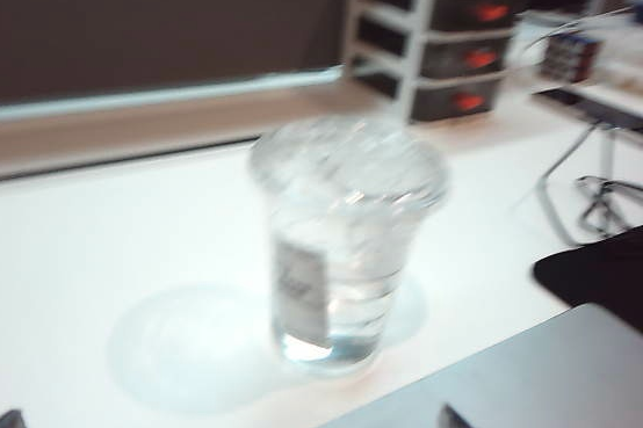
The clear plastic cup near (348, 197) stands 13 cm high.
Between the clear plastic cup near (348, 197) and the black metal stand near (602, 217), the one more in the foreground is the clear plastic cup.
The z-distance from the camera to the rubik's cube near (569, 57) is 77 cm.
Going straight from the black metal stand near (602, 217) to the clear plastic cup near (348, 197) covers 34 cm.
